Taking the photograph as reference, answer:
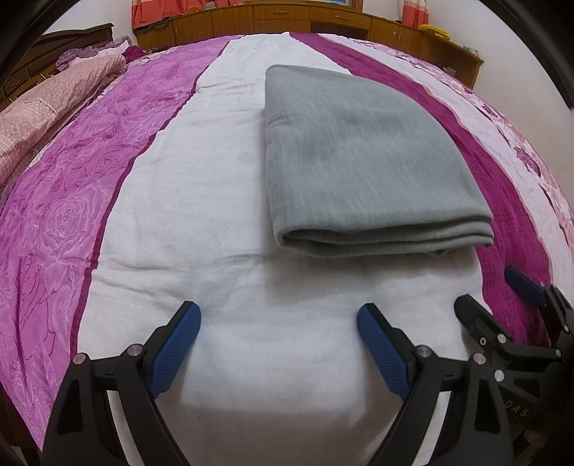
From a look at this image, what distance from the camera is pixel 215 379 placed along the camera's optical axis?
0.279 feet

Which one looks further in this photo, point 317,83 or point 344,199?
point 317,83

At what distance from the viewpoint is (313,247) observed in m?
0.099

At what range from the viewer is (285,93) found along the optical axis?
13.7 centimetres

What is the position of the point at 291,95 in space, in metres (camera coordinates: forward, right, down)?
(0.136, 0.010, -0.110)

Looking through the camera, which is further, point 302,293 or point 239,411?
point 302,293

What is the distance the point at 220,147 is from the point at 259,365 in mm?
161

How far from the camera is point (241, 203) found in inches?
5.30

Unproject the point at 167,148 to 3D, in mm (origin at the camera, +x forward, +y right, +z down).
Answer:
(171, -101, -88)

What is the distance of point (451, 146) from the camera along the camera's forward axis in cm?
11.9

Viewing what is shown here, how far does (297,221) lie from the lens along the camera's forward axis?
0.269ft

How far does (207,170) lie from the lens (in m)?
0.151

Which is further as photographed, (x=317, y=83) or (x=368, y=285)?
(x=317, y=83)

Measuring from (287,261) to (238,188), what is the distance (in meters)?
0.061

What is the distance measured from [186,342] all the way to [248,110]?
22.9 cm

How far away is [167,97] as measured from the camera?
0.905 feet

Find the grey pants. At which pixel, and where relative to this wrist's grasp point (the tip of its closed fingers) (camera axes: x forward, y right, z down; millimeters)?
[358, 161], offset (-16, 47, -83)

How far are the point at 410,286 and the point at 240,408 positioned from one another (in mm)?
111
